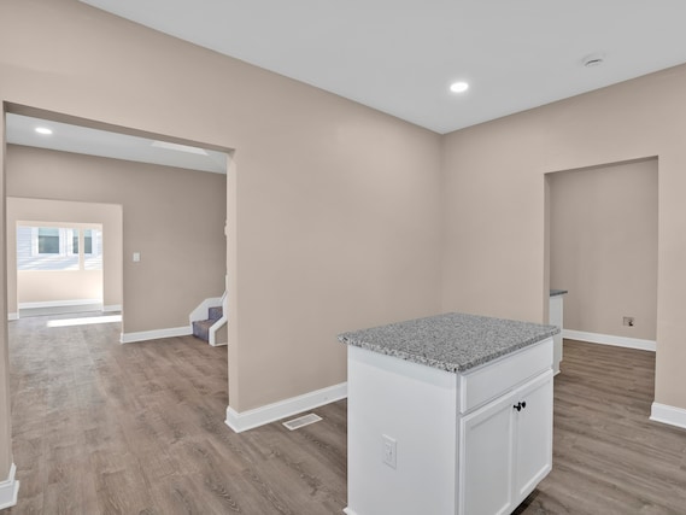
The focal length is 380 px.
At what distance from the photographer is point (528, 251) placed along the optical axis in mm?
3882

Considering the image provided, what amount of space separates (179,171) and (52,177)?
1656 millimetres

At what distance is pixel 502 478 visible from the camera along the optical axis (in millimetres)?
1740

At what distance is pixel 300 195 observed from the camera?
11.0ft

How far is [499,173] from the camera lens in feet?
13.5

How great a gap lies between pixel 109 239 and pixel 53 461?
7.94m

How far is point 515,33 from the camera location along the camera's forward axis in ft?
8.36

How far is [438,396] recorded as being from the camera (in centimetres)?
155

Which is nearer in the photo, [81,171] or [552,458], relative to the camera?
[552,458]

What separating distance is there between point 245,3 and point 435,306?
358cm

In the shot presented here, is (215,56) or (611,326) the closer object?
(215,56)

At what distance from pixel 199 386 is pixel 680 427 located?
164 inches

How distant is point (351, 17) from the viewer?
244cm

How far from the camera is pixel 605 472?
2.29 m

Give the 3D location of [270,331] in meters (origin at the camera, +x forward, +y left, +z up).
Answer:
(3.17, 0.59, -0.60)

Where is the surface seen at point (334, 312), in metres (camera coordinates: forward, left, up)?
(3.62, 0.07, -0.52)

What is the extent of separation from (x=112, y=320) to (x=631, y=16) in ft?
28.9

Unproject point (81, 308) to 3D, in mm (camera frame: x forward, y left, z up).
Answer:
(9711, 6422, -1247)

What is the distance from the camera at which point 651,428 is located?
2.83 metres

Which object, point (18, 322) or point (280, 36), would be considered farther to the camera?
point (18, 322)

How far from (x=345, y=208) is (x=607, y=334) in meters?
4.38

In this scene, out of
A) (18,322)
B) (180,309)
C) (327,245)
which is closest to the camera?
(327,245)

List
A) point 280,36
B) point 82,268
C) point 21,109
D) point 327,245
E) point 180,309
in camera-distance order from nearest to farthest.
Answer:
point 21,109 < point 280,36 < point 327,245 < point 180,309 < point 82,268
